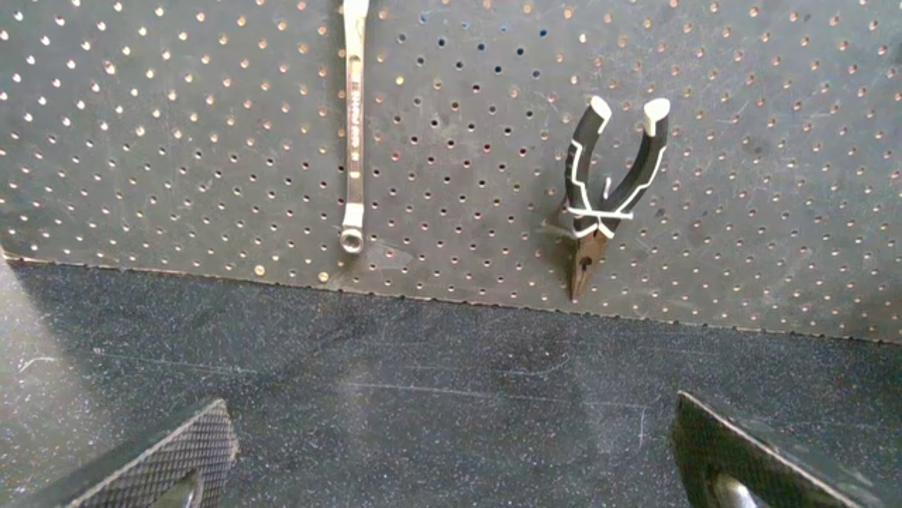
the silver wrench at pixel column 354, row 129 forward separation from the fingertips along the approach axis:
24.2 cm
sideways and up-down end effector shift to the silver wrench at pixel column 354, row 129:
7.5 cm to the left, 1.2 cm up
